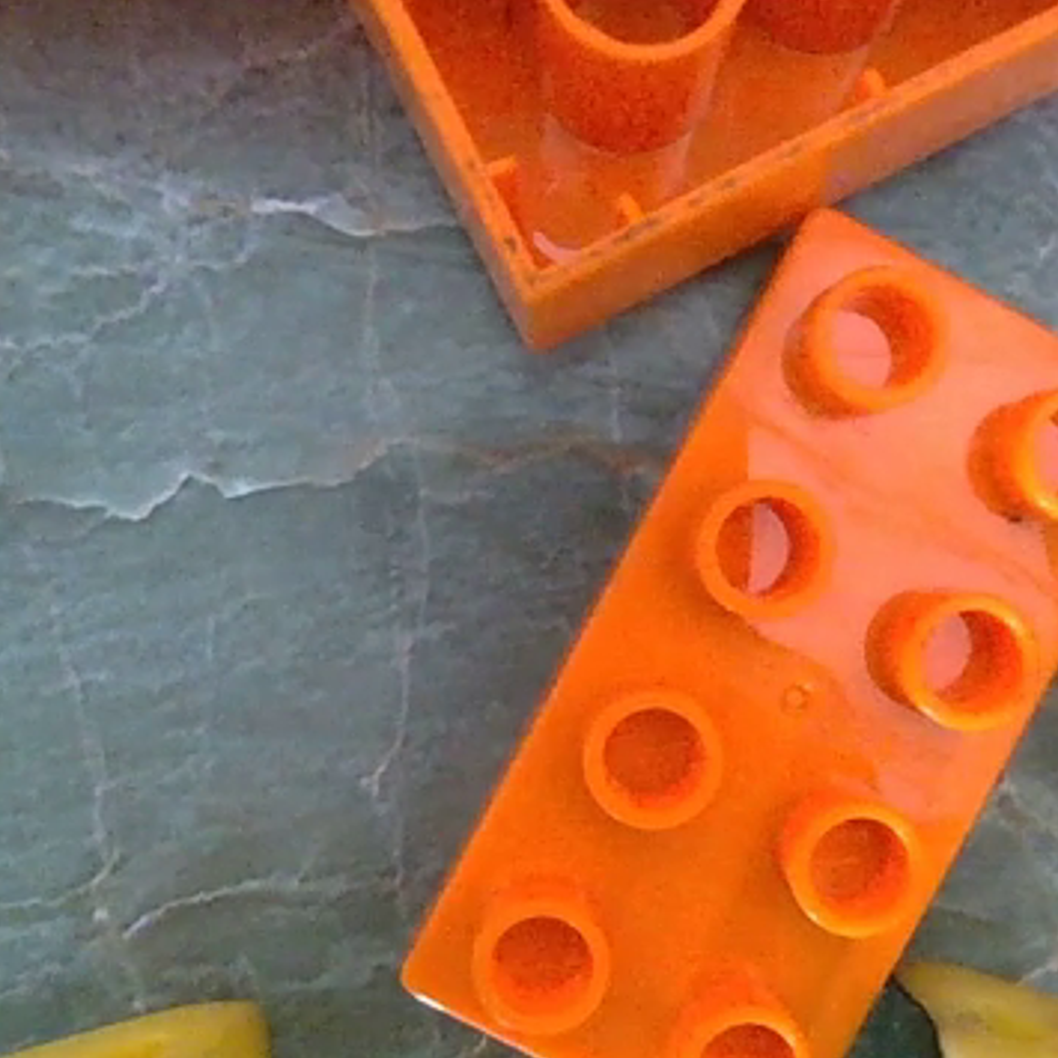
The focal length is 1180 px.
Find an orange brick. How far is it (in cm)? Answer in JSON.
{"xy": [895, 511], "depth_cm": 8.0}
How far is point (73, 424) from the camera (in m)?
0.091
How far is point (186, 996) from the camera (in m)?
0.093
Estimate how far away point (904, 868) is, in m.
0.078
